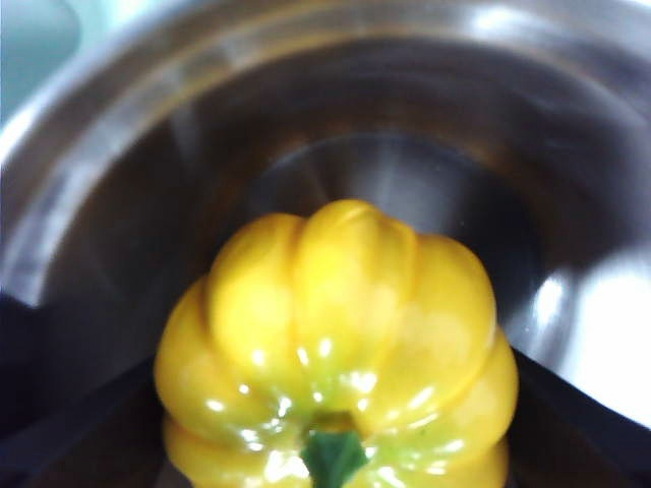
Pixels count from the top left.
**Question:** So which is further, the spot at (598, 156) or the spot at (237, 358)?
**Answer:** The spot at (598, 156).

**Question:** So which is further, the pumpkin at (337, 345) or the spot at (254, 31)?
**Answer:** The spot at (254, 31).

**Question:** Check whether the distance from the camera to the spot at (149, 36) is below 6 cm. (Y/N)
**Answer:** N.

